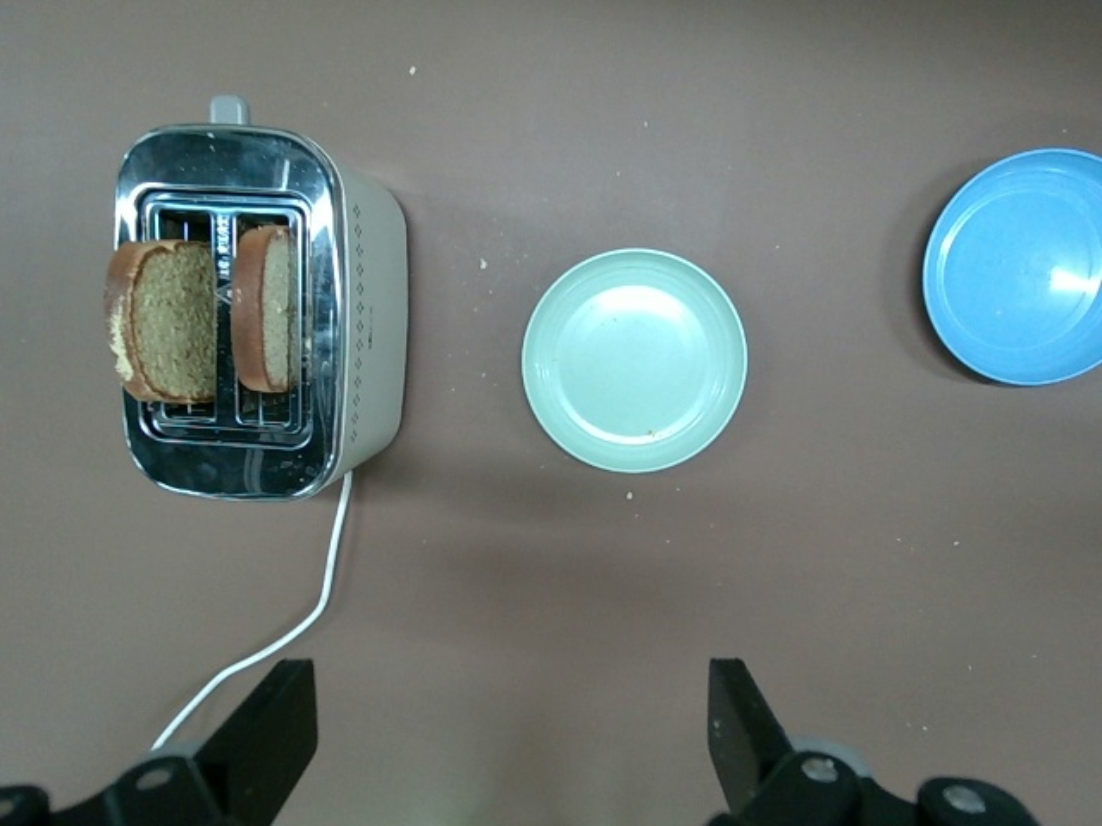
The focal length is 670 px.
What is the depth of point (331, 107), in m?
0.589
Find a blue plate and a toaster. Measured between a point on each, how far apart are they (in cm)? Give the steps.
Blue plate: pixel (1011, 276), depth ≈ 58.5 cm
Toaster: pixel (228, 176), depth ≈ 42.2 cm
Offset across the image ≈ 61.2 cm
Depth offset = 58.5 − 42.2 = 16.3 cm
Total distance = √(offset across the image² + depth offset²) = √(61.2² + 16.3²) = 63.3 cm
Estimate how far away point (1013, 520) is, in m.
0.623
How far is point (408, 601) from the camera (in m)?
0.655
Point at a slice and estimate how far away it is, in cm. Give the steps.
Position in the image: (159, 296)
Opposite edges: (160, 241), (160, 400)
Size in the image = 400 − 241 = 159 px
True size ≈ 9.9 cm
Distance = focal length × true size / size in the image = 670 × 9.9 / 159 = 41.7 cm
